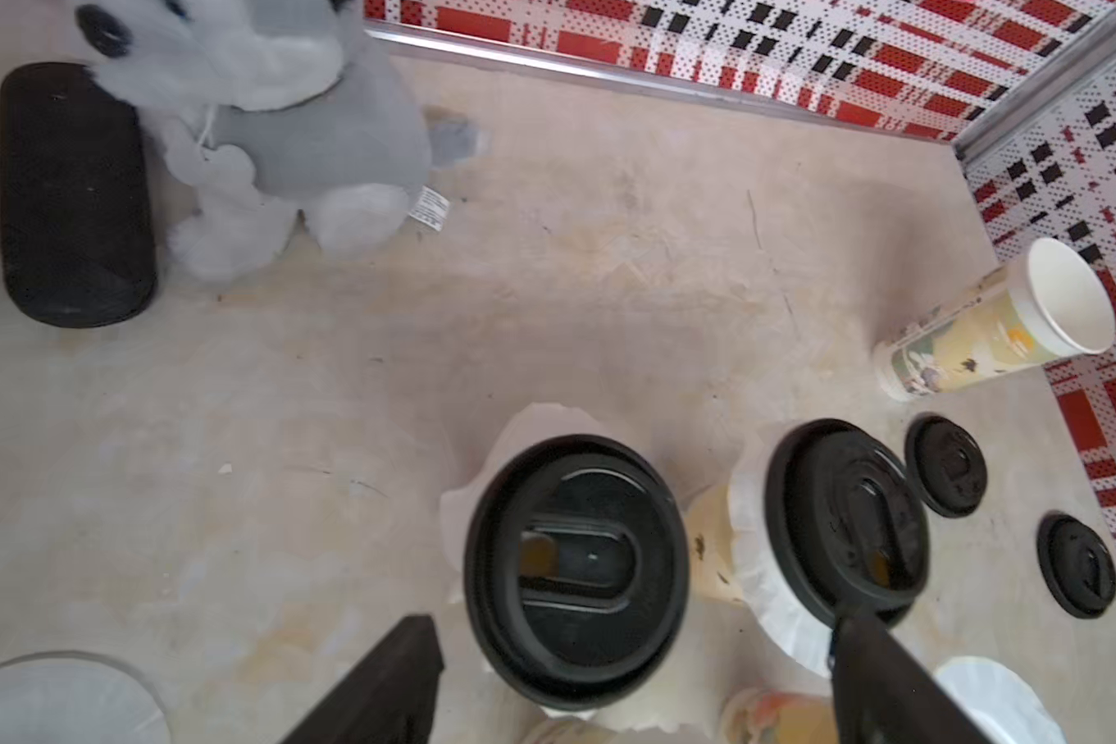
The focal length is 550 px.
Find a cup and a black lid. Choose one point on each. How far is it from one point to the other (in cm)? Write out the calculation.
Cup: pixel (1037, 315), depth ≈ 39.6 cm
Black lid: pixel (578, 561), depth ≈ 19.8 cm
Gap across the image ≈ 32.1 cm
Depth gap = 39.6 − 19.8 = 19.8 cm
Distance = √(gap across the image² + depth gap²) = √(32.1² + 19.8²) = 37.7 cm
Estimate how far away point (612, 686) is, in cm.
19.4
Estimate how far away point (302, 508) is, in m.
0.33
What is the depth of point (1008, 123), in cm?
74.2
